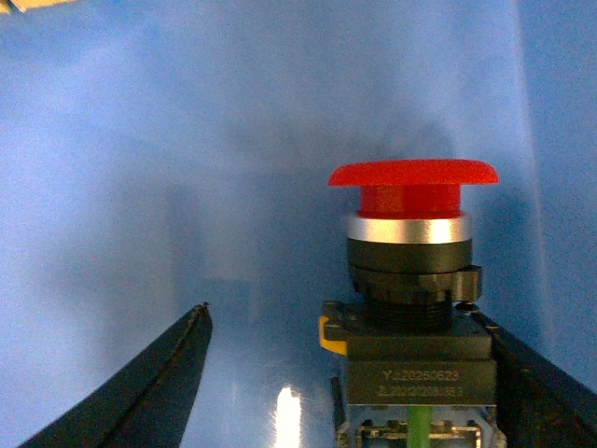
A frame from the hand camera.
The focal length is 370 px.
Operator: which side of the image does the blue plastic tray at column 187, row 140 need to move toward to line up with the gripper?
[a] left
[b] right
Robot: b
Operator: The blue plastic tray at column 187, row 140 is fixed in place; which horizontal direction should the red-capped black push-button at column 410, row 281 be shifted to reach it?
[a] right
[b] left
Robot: b
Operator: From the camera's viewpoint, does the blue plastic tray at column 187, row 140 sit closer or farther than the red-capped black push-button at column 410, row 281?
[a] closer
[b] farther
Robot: b
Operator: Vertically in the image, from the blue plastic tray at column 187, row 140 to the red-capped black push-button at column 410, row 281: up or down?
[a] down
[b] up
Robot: a
